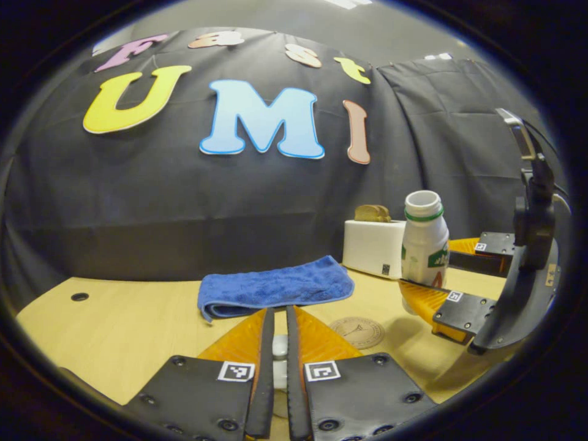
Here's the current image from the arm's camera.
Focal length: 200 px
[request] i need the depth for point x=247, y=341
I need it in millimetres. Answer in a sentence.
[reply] The depth is 86mm.
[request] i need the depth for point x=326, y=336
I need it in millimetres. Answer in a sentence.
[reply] The depth is 94mm.
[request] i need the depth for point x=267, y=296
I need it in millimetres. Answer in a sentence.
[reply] The depth is 336mm.
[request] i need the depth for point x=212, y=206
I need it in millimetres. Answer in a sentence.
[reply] The depth is 455mm.
